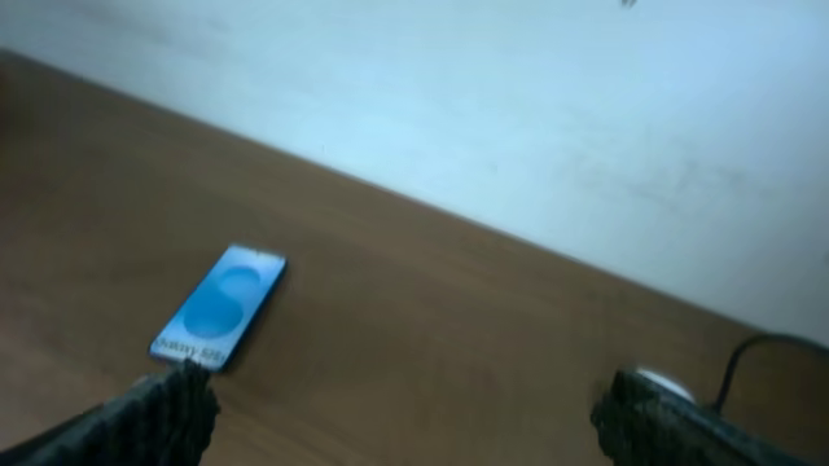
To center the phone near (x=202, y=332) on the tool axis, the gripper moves 208 mm left and 192 mm down.
